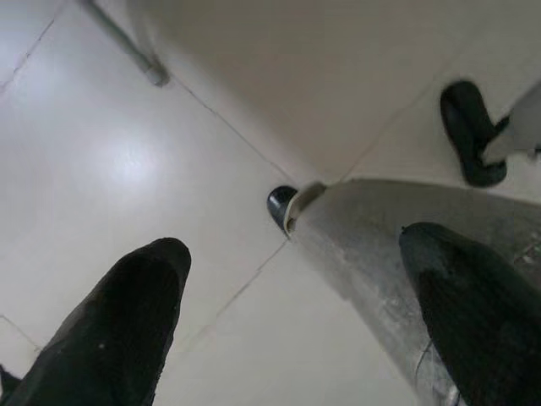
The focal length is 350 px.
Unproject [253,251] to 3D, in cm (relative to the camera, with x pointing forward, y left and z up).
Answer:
(62.7, 4.0, -8.6)

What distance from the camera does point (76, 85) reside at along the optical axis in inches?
24.05

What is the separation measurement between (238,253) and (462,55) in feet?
1.68

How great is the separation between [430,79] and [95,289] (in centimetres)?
64.2

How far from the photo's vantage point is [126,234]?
630mm

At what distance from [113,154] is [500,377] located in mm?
660

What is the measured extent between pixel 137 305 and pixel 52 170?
68.1 centimetres

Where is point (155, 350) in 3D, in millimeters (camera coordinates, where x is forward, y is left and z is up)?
(73, 25, -31)

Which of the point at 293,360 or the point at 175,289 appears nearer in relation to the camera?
the point at 175,289

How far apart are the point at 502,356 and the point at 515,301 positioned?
1.1 centimetres

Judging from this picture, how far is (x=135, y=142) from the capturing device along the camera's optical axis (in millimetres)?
619

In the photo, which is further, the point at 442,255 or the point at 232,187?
the point at 232,187

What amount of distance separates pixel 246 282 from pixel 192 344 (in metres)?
0.16

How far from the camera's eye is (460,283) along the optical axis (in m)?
0.07

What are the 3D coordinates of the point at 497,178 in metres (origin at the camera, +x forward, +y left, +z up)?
(0.602, -0.382, 0.044)

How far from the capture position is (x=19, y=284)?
2.151 feet

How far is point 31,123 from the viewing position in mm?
622

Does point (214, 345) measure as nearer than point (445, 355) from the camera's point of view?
No

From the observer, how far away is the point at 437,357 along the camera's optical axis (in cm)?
9.7

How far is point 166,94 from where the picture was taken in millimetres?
604

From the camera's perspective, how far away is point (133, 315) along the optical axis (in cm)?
6.9
